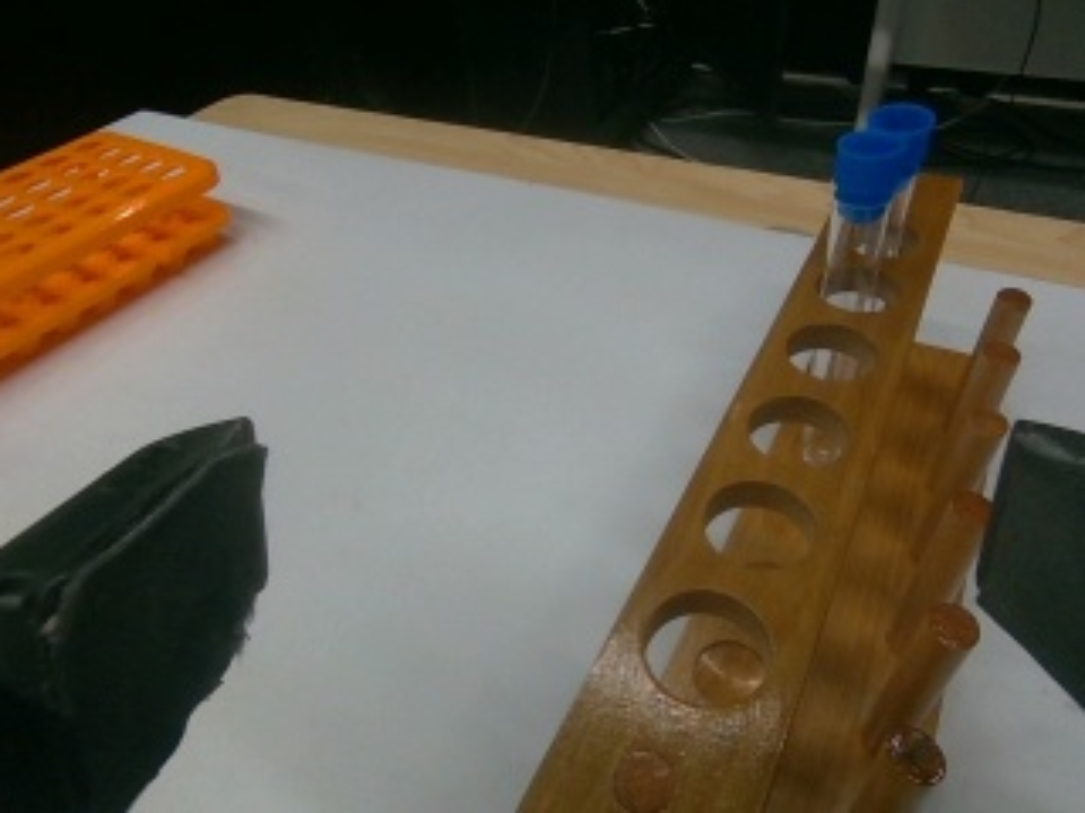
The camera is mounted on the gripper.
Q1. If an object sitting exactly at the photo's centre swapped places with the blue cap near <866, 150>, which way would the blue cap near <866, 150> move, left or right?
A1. Left.

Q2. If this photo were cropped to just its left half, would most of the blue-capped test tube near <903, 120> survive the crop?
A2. No.

